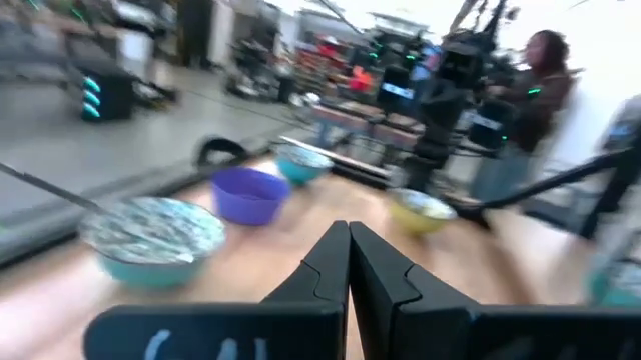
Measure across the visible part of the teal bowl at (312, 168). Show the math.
Real span ≈ 9.9 cm
Edges: (275, 159), (323, 173)
Apparent span = sqrt((323 - 275)^2 + (173 - 159)^2) = 50 px
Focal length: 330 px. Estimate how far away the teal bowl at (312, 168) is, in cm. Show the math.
Distance = focal length * real span / apparent span = 330 * 9.9 / 50 = 65.3 cm
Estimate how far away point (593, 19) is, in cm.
274.2
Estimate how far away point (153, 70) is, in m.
4.319
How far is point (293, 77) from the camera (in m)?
4.665
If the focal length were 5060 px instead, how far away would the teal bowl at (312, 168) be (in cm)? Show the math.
Distance = focal length * real span / apparent span = 5060 * 9.9 / 50 = 1001.9 cm
